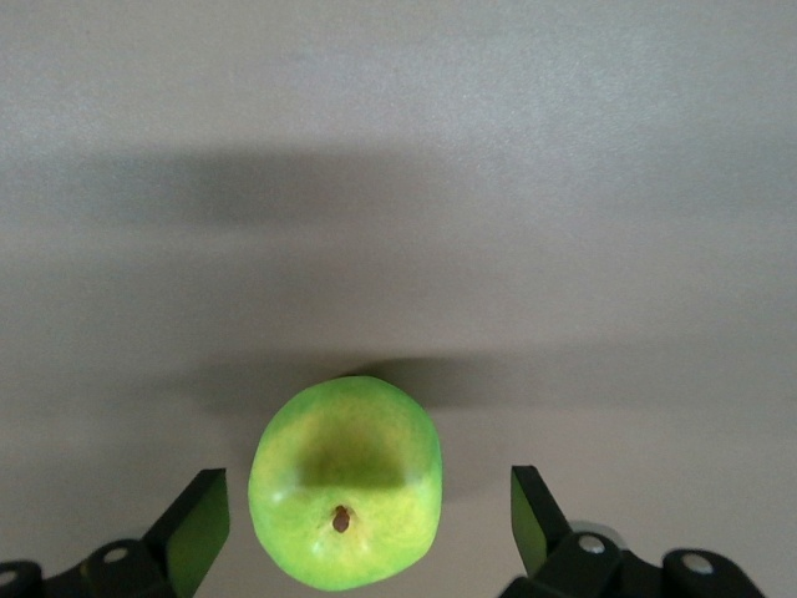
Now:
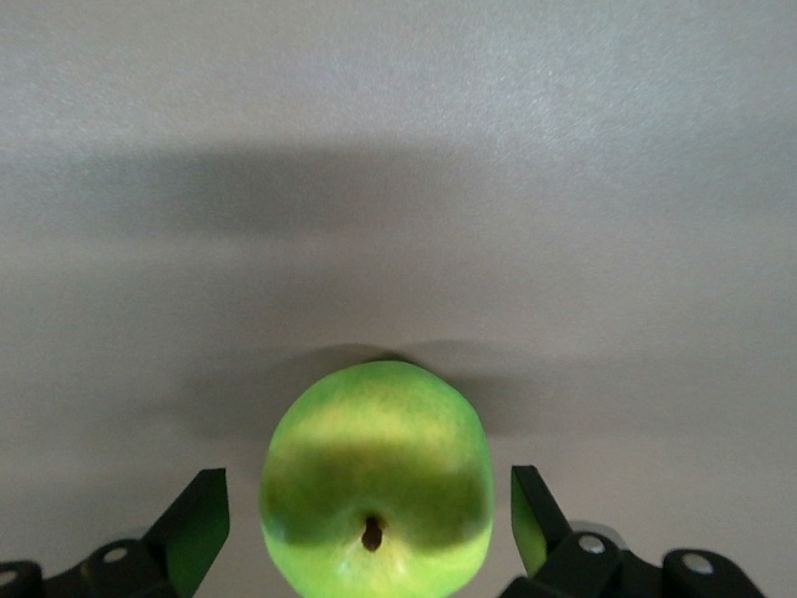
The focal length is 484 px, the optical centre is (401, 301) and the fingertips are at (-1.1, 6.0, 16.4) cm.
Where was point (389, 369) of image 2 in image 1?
[357, 384]
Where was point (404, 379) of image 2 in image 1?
[369, 392]
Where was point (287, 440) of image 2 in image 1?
[272, 442]
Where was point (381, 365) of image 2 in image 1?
[352, 380]
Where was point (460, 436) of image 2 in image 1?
[413, 440]
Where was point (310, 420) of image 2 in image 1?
[292, 426]
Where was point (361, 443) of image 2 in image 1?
[332, 446]
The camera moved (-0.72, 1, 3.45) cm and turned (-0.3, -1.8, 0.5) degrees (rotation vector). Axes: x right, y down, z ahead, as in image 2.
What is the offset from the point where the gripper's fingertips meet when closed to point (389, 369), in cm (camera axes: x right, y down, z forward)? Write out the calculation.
Same point in image 1: (357, 384)
Lens distortion: small
With the camera's turn undone = (357, 384) rotated by (0.3, 1.8, -0.5) degrees = (373, 382)
Disparity in x = 373 - 389 = -16 px
Pixels from centre = 373 - 401 = -28 px
Depth = (focal length * move right - pixels from centre * move ahead) / disparity = (484 * (-0.72) - (-28) * 3.45) / (-16) = (-348.48 - (-96.6)) / (-16) = -251.88 / (-16) = 15.7 cm
Right of the camera = (x - centre x) * depth / focal length = (389 - 401) * 15.7 / 484 = -0.4 cm
Down from the camera = (y - centre y) * depth / focal length = (369 - 301) * 15.7 / 484 = 2.2 cm
Offset = (right, down, depth) - fingertips = (-0.4, 2.2, 15.7) - (-1.1, 6.0, 16.4) = (0.7, -3.8, -0.7) cm
Would closing now pinch that exact spot? no
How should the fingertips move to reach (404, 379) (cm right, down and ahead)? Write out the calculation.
Same point in image 1: (369, 392)
Lens distortion: small
With the camera's turn undone = (369, 392) rotated by (0.3, 1.8, -0.5) degrees = (385, 389)
Disparity in x = 385 - 404 = -19 px
Pixels from centre = 385 - 401 = -16 px
Depth = (focal length * move right - pixels from centre * move ahead) / disparity = (484 * (-0.72) - (-16) * 3.45) / (-19) = (-348.48 - (-55.2)) / (-19) = -293.28 / (-19) = 15.4 cm
Right of the camera = (x - centre x) * depth / focal length = (404 - 401) * 15.4 / 484 = 0.1 cm
Down from the camera = (y - centre y) * depth / focal length = (379 - 301) * 15.4 / 484 = 2.5 cm
Offset = (right, down, depth) - fingertips = (0.1, 2.5, 15.4) - (-1.1, 6.0, 16.4) = (1.2, -3.5, -1.0) cm
Would closing now pinch that exact spot? no
